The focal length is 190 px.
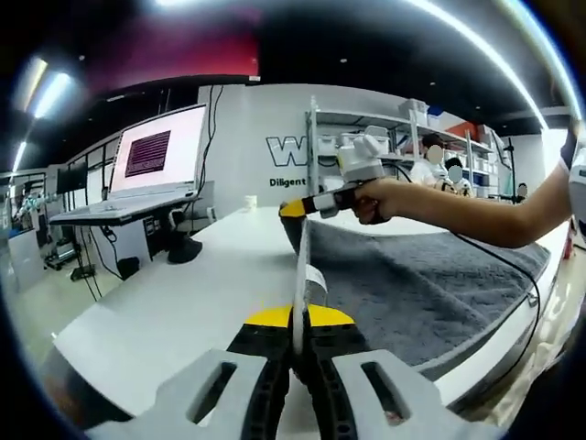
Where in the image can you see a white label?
(314, 274)

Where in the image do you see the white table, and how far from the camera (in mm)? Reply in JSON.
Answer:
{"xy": [174, 302], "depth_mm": 201}

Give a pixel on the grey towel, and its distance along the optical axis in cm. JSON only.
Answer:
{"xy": [413, 283], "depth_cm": 21.2}

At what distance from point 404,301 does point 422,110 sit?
336.4 centimetres

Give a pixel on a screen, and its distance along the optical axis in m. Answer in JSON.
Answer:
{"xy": [160, 151], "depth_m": 0.398}

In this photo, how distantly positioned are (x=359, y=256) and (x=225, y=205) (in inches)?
99.60

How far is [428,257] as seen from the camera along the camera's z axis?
297 mm

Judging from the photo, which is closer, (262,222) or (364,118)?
(262,222)

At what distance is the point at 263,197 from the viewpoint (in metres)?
2.82

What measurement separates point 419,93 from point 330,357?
159.70 inches

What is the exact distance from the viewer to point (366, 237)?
1.476 ft

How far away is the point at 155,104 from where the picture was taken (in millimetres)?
2375

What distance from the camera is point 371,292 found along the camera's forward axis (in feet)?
0.70

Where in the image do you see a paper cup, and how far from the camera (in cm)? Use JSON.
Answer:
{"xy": [250, 202], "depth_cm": 97.9}

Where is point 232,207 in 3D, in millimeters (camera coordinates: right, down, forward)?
(-908, -161, 2631)

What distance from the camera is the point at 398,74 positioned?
212.0 centimetres

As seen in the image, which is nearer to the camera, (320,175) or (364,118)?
(364,118)

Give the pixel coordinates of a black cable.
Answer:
(537, 296)

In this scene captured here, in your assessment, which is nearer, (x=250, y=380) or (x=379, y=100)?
(x=250, y=380)

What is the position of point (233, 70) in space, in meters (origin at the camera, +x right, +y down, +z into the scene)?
(-0.166, -0.386, 0.378)

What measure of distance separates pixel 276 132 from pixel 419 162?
2.02m

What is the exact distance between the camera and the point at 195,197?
0.39 m

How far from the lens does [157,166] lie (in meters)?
0.39
